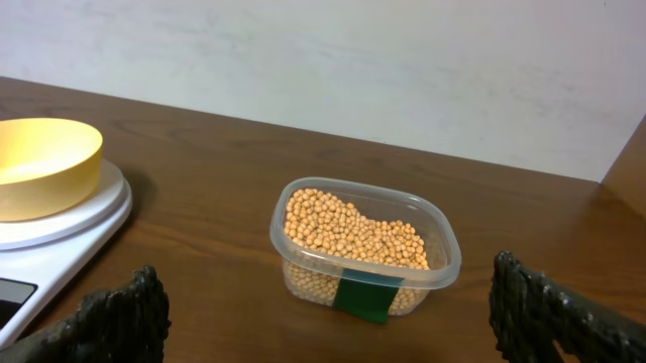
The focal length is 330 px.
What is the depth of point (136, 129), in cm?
51.4
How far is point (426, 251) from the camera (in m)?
0.31
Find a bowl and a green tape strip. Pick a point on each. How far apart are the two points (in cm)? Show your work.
Bowl: pixel (40, 165), depth ~ 31.9 cm
Green tape strip: pixel (363, 296), depth ~ 26.6 cm
Difference in the image plane ~ 32.9 cm
Depth difference = 31.9 - 26.6 = 5.3 cm
Distance = sqrt(difference in the image plane**2 + depth difference**2) = sqrt(32.9**2 + 5.3**2) = 33.3 cm
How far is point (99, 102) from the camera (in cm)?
57.7
